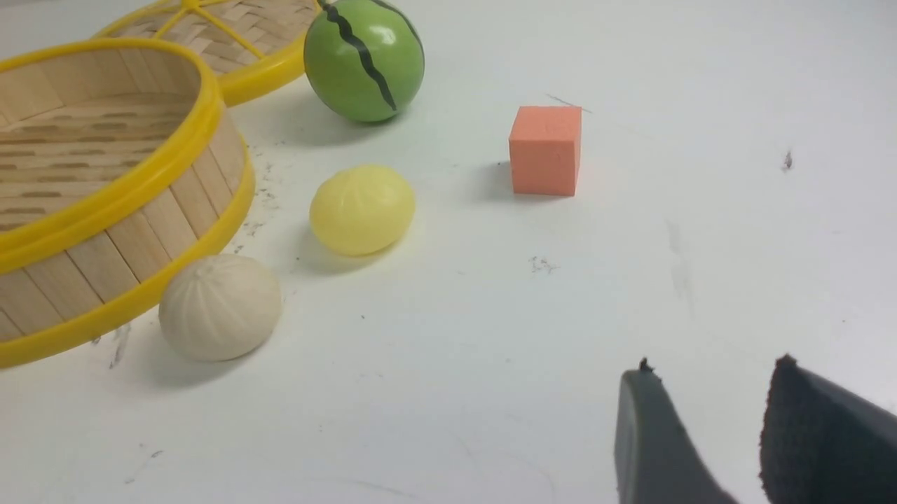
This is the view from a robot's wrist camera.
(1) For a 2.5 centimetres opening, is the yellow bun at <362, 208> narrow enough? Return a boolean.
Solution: False
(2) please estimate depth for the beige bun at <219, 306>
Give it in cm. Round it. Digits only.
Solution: 27
